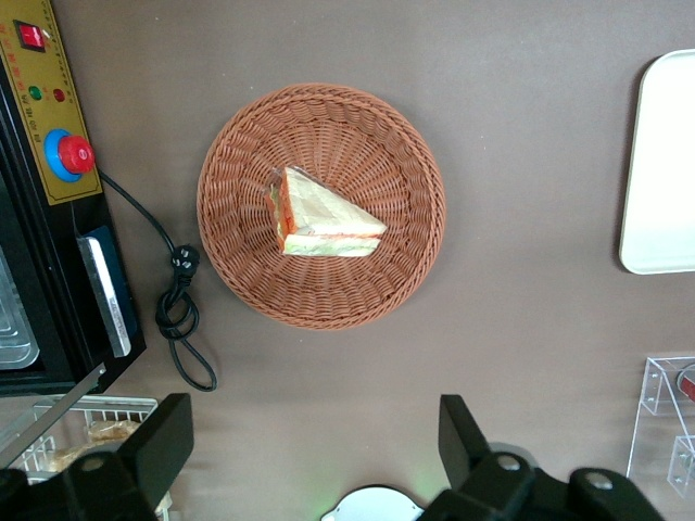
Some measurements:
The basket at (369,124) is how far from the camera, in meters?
0.483 meters, roughly.
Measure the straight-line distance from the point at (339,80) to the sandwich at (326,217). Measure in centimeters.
Just about 17.5 centimeters.
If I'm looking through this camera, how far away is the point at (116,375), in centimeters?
Maybe 53.1 centimeters.
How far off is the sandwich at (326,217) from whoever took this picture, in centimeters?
The sandwich at (326,217) sits about 45.4 centimeters away.
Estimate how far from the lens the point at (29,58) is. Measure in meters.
0.435 meters, roughly.
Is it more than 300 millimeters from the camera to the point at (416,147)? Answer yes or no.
yes
